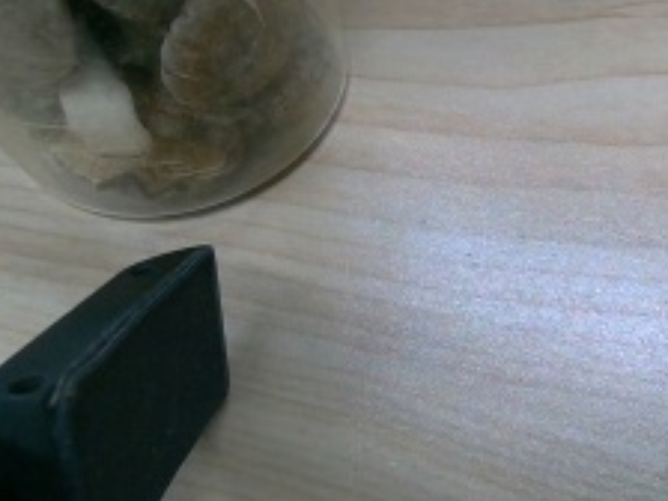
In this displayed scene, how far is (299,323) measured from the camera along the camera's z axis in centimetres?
10.7

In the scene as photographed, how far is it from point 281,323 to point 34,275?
0.142ft

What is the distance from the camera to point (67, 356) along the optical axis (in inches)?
2.52

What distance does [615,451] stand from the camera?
8.9cm

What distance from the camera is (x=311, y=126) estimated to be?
11.7 centimetres

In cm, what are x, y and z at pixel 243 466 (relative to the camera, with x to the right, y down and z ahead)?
(-1.3, 3.1, 9.8)

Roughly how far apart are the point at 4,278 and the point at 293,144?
5.3cm

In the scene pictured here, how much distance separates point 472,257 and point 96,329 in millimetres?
61

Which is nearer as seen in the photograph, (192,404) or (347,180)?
(192,404)

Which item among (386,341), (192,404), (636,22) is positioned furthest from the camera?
(636,22)

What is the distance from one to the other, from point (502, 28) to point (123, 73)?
0.07 metres

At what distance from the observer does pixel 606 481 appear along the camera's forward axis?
8.8 cm

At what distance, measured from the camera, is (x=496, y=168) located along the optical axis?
114mm

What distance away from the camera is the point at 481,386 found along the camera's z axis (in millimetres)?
97

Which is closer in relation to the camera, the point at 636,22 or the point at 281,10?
the point at 281,10

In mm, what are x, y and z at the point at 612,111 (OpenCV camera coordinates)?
(53, -26, 116)

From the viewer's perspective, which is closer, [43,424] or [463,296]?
[43,424]

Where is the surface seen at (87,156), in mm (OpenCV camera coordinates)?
(-36, -14, 105)

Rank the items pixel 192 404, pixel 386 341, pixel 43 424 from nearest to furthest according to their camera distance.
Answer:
pixel 43 424
pixel 192 404
pixel 386 341

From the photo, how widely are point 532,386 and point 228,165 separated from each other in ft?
0.20

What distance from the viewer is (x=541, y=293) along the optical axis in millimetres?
102

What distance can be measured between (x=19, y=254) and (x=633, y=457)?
105 millimetres

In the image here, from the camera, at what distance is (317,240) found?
0.371ft
